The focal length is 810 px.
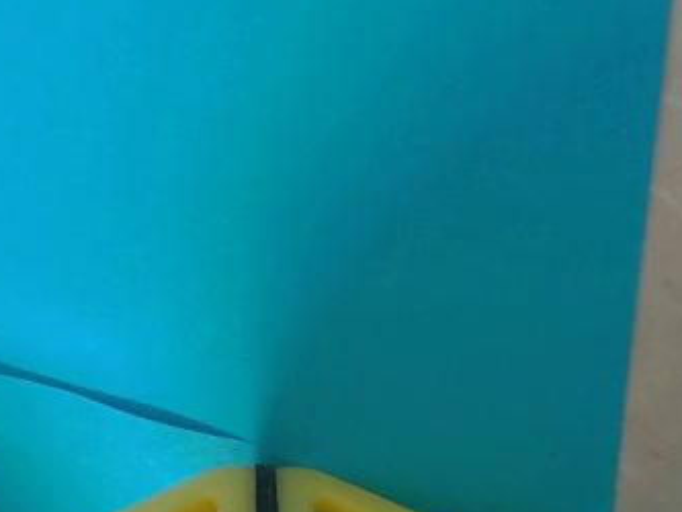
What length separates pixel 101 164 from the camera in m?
0.087

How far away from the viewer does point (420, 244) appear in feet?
0.232

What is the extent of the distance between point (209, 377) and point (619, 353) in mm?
45

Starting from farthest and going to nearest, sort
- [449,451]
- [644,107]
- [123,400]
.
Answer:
[123,400]
[449,451]
[644,107]

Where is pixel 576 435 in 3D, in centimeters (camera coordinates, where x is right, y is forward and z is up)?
(1.9, 7.0, -1.5)

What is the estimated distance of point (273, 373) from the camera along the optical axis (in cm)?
8.5

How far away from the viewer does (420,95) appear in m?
0.065

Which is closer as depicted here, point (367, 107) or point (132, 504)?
point (367, 107)

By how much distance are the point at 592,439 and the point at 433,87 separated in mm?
32

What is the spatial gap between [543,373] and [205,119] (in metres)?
0.038

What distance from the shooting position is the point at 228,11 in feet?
0.231

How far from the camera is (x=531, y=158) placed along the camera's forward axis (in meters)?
0.062

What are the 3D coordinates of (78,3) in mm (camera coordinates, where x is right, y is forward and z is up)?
(-27, 79, 26)

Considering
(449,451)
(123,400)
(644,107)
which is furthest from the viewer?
(123,400)

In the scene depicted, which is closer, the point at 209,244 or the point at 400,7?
the point at 400,7

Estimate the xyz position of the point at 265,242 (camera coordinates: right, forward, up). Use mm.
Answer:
(-8, 79, 1)

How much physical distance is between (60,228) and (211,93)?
0.032m

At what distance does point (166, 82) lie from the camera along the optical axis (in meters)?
0.077

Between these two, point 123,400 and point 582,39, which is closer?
point 582,39

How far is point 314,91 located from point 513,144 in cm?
1.8

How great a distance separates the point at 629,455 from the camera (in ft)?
0.226

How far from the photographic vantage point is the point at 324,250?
0.076 meters
